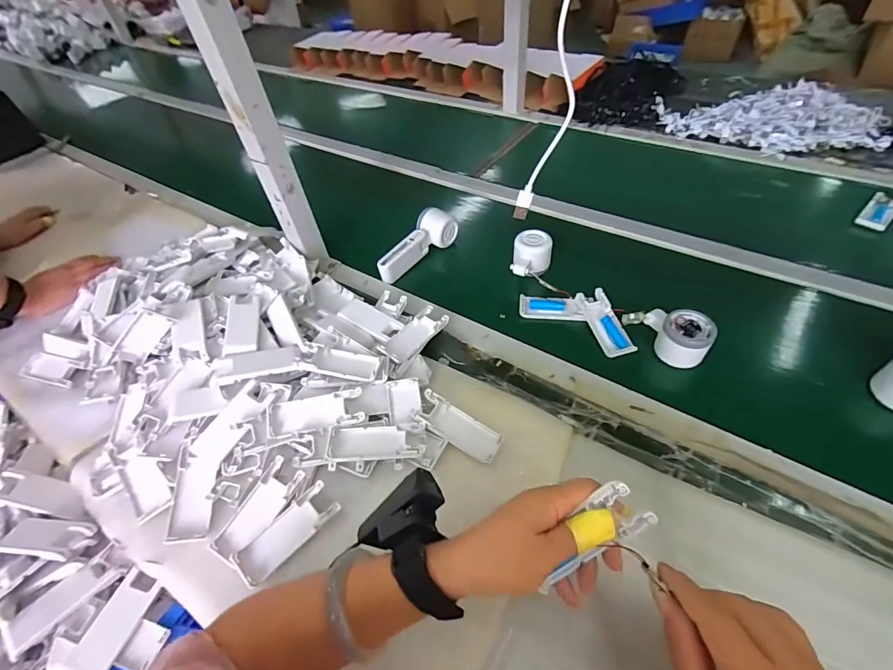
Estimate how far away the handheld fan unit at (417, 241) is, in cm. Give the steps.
Edges: (449, 214), (387, 283)
Actual span ≈ 15.8 cm
Apparent span = √((449 − 387)² + (283 − 214)²) = 93 px
Focal length ≈ 410 px
Distance = focal length × actual span / apparent span = 410 × 15.8 / 93 = 69.7 cm
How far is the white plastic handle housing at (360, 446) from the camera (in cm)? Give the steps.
Edges: (295, 459), (424, 450)
Actual span ≈ 14.2 cm
Apparent span = √((424 − 295)² + (459 − 450)²) = 129 px
Distance = focal length × actual span / apparent span = 410 × 14.2 / 129 = 45.1 cm
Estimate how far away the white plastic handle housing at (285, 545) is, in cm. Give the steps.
Edges: (244, 580), (336, 502)
Actual span ≈ 12.3 cm
Apparent span = √((336 − 244)² + (580 − 502)²) = 121 px
Distance = focal length × actual span / apparent span = 410 × 12.3 / 121 = 41.7 cm
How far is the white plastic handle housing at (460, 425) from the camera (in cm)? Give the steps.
Edges: (423, 405), (496, 454)
Actual span ≈ 9.9 cm
Apparent span = √((496 − 423)² + (454 − 405)²) = 88 px
Distance = focal length × actual span / apparent span = 410 × 9.9 / 88 = 46.1 cm
